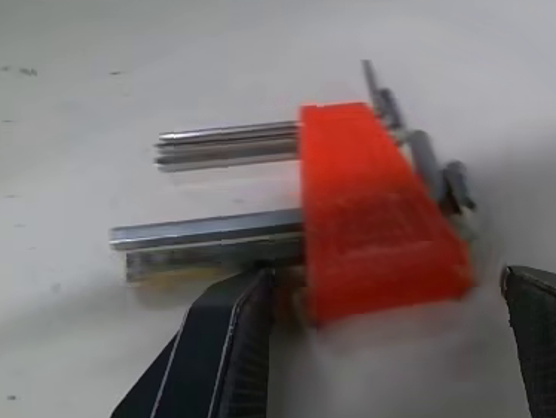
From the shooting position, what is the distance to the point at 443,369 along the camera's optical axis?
10.3 centimetres

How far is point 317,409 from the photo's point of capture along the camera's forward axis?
0.324 ft

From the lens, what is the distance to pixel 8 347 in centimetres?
10.6

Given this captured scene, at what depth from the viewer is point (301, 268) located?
0.111 meters

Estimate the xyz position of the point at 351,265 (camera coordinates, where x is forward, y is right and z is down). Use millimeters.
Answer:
(99, 13, 10)

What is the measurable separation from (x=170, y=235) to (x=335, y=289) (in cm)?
3.4

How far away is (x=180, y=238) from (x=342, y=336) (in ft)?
0.116

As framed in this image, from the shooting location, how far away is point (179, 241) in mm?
112

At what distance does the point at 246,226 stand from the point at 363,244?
0.023 m

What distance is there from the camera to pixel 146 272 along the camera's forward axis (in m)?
0.113

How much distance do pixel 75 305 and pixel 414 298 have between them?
63mm

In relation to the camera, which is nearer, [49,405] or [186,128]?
[49,405]

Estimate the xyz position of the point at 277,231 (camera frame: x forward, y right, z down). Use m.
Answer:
(0.110, 0.000, 0.004)

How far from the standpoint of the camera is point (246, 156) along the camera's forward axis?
0.134 meters

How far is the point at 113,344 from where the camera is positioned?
106 mm

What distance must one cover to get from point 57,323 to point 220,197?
0.136ft

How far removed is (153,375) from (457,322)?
64 mm

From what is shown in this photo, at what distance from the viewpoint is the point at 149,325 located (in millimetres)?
108

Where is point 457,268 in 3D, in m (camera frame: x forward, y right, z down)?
(0.101, 0.031, 0.010)
